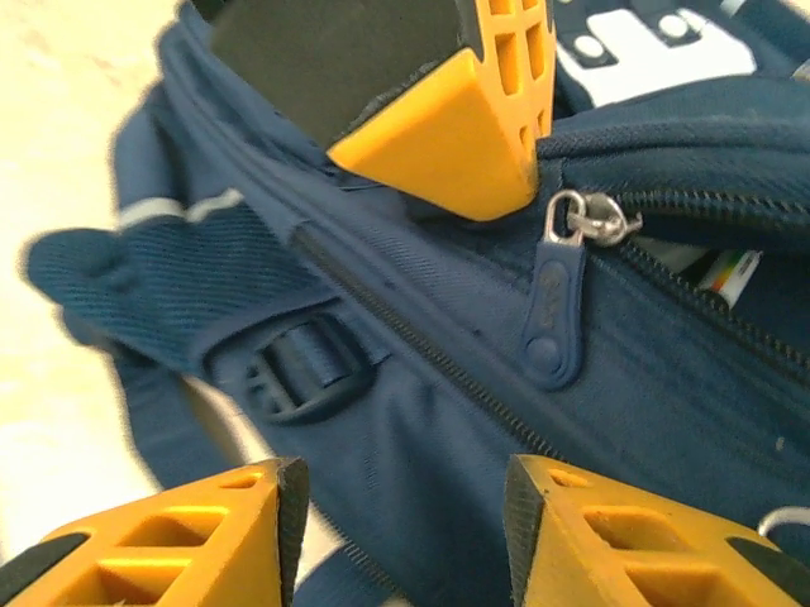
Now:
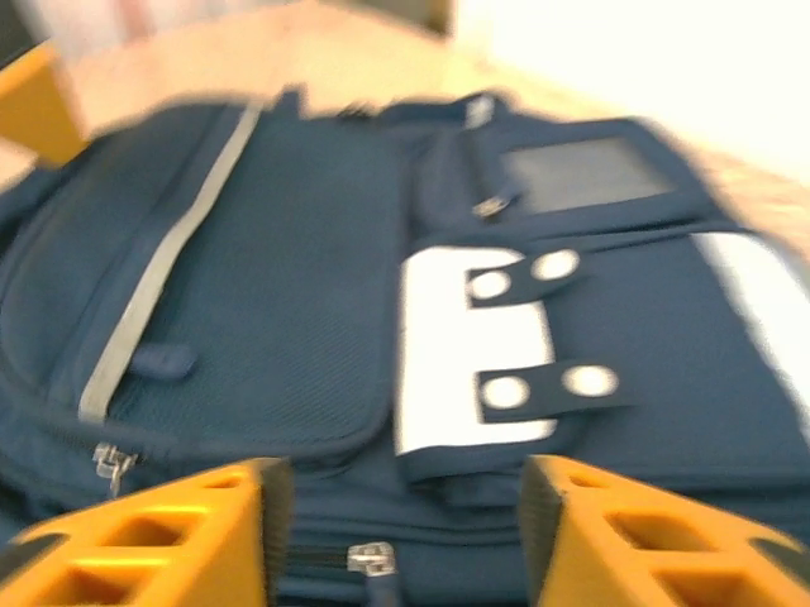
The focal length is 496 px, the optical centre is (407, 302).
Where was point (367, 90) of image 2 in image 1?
out of view
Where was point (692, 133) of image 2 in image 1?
out of view
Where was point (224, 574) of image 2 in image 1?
on the gripper
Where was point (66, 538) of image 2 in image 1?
on the gripper
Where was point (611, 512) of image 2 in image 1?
on the gripper
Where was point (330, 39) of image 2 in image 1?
out of view
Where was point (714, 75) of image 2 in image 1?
out of view
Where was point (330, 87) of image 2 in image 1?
out of view
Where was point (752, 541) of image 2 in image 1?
on the gripper
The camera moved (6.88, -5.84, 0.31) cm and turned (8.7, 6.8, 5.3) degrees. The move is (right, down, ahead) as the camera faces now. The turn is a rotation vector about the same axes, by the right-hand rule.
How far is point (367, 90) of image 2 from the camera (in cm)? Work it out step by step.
Same point in image 1: out of view, so can't triangulate
Estimated depth ≈ 54.6 cm
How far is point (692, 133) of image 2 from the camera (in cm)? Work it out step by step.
Same point in image 1: out of view, so can't triangulate
Estimated depth ≈ 50.6 cm
